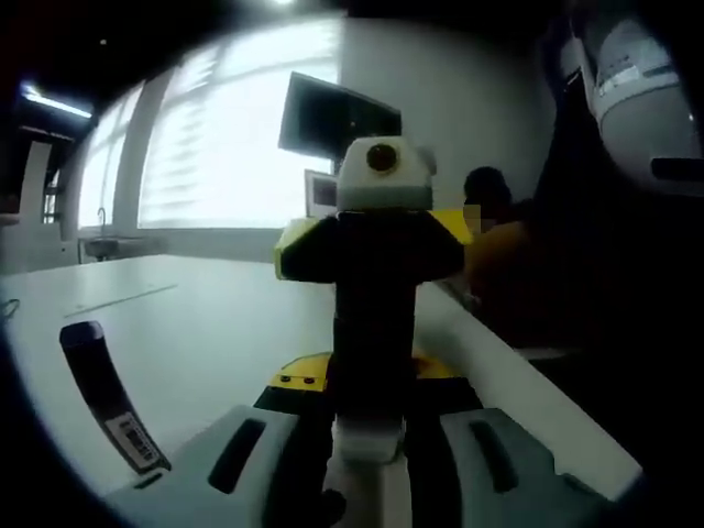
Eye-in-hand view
Find the depth of the wide white table at (209, 319). I need it in cm. Round it.
26 centimeters

How far off is the spot at pixel (309, 307) from the wide white table at (209, 319) (cm)? Round it.
16 centimeters

whether the spot at pixel (339, 124) is farther from the viewer than the spot at pixel (191, 127)
no

For this photo, is the spot at pixel (309, 307) or the spot at pixel (359, 109) closer to the camera?
the spot at pixel (309, 307)

From the camera, how far is the spot at pixel (353, 57) (cm)? Round it.
121 centimeters

what is distance of the spot at pixel (253, 134) to the camera
I need it in cm. Round it.
126 centimeters

